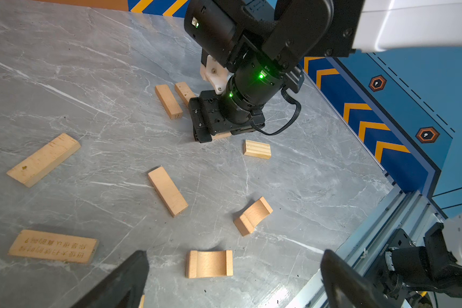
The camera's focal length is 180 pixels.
lens-to-grooved flat wooden slab at x=257, y=149 distance: 384 millimetres
longest extent of the longer plain wooden bar at x=167, y=191: 76 millimetres
